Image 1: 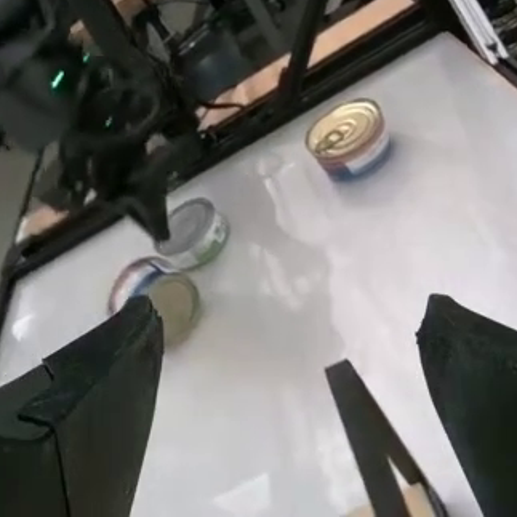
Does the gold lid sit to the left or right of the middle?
Right

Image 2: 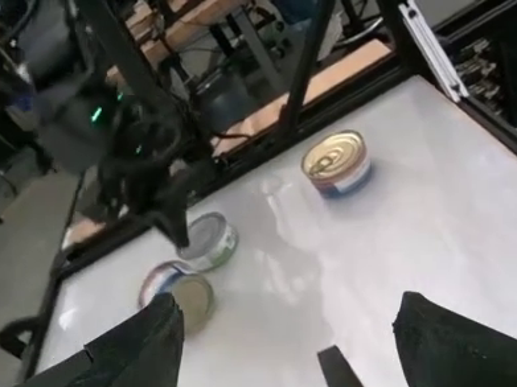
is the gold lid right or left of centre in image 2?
Right

